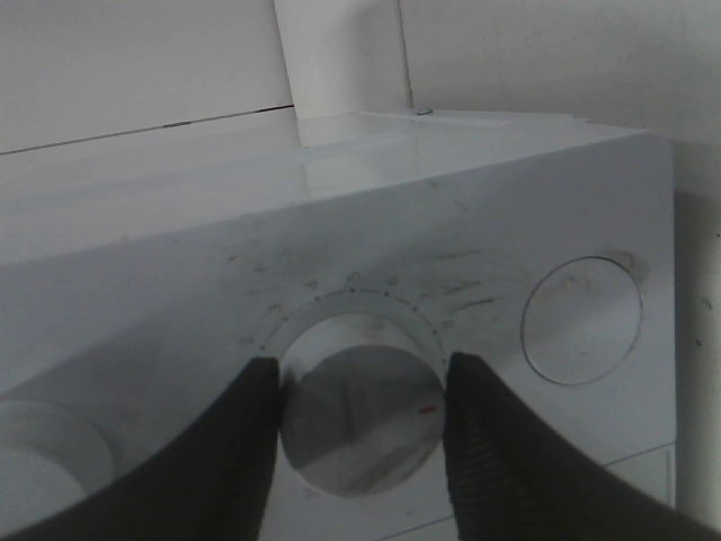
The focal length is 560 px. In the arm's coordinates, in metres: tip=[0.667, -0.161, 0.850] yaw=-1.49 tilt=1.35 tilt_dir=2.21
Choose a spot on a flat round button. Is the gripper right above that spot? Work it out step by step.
Flat round button: at (580, 321)
Where the gripper would land: (360, 395)
Gap right in the picture ≈ -0.010 m (measured in the arm's xy plane; from this camera angle, the point appears right of the landing spot)
Gap up in the picture ≈ -0.013 m (measured in the arm's xy plane; from this camera angle, the point appears above the landing spot)
Picture right, in the arm's axes = (cos(yaw), sin(yaw)) = (cos(-1.49), sin(-1.49)) = (0.081, -0.997)
Picture up, in the arm's axes = (-sin(yaw), cos(yaw)) = (0.997, 0.081)
Move = gap right × picture right + gap up × picture up = -0.010 × (0.081, -0.997) + (-0.013) × (0.997, 0.081) = (-0.014, 0.009) m
New position = tip + move = (0.667, -0.161) + (-0.014, 0.009) = (0.653, -0.152) m
Length of the move = √((-0.014)² + 0.009²) = 0.017 m
Lined up (within 0.02 m)? 0.017 < 0.02, so yes
